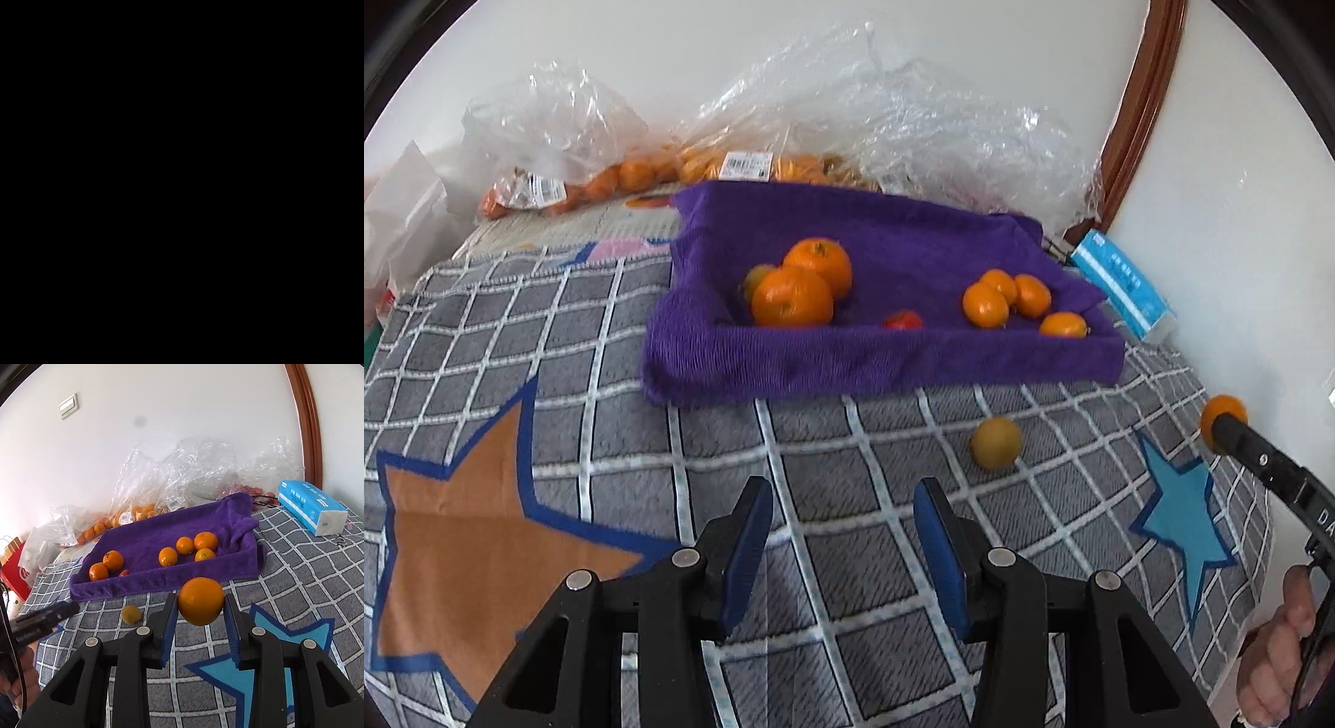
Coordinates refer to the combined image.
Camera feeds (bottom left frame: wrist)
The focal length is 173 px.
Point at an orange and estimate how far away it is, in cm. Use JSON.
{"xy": [200, 601], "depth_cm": 10.2}
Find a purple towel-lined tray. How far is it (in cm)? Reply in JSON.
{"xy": [153, 581], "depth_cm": 24.7}
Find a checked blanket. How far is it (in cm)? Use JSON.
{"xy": [324, 588], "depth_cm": 18.6}
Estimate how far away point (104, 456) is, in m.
0.450
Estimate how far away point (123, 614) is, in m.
0.210
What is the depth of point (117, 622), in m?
0.221
